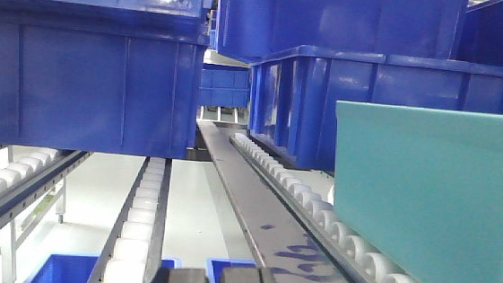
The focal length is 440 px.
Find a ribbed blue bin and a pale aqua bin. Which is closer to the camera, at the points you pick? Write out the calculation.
Ribbed blue bin: at (390, 13), depth ≈ 76.4 cm
Pale aqua bin: at (420, 171), depth ≈ 28.1 cm
Compare the depths: 28.1 < 76.4
Closer: pale aqua bin
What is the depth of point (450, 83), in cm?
61.0
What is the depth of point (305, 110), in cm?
60.9
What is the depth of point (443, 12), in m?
0.750
